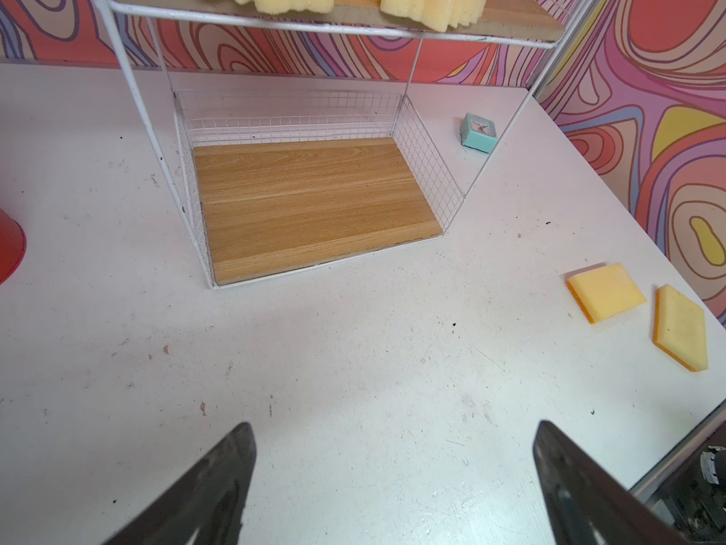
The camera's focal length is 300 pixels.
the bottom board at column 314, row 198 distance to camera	16 in
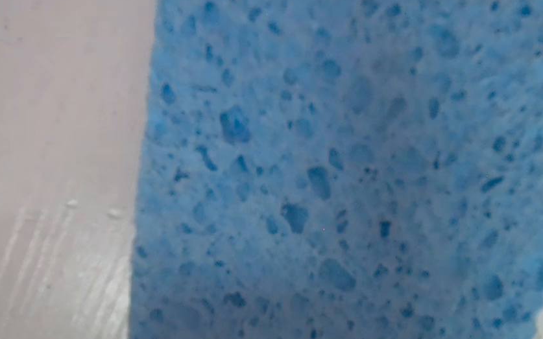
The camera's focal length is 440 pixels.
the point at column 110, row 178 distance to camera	3 in
